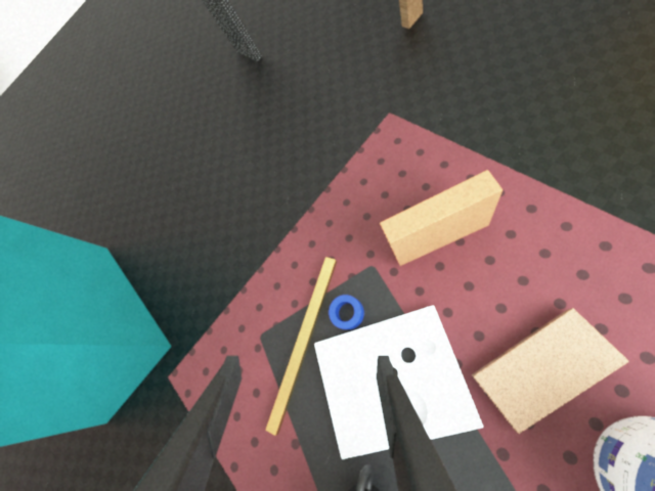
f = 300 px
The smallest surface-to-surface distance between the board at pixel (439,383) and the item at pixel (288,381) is 1.4 cm.
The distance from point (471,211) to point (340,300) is 23.3 cm.
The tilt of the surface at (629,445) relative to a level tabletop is 89 degrees.
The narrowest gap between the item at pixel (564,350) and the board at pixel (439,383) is 1.2 cm.
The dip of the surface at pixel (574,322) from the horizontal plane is 0 degrees.
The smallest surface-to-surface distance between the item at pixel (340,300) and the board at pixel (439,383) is 0.5 cm.
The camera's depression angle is 63 degrees.
